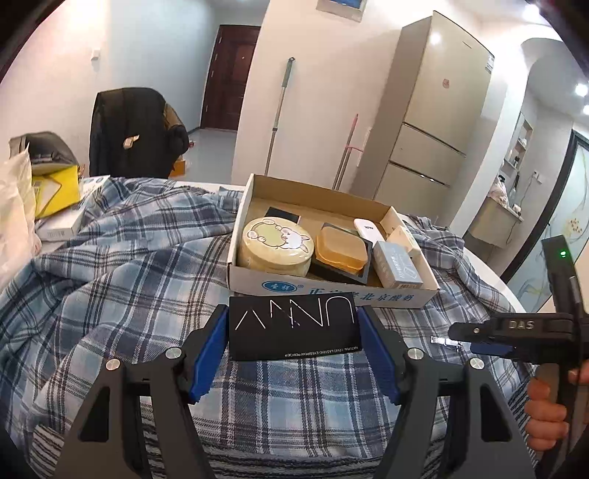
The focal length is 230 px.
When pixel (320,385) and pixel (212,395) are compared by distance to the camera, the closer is pixel (212,395).
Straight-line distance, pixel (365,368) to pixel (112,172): 1529 mm.
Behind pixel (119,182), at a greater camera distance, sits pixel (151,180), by 71 mm.
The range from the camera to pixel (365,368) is 178 mm.
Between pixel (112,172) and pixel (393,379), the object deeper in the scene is pixel (112,172).
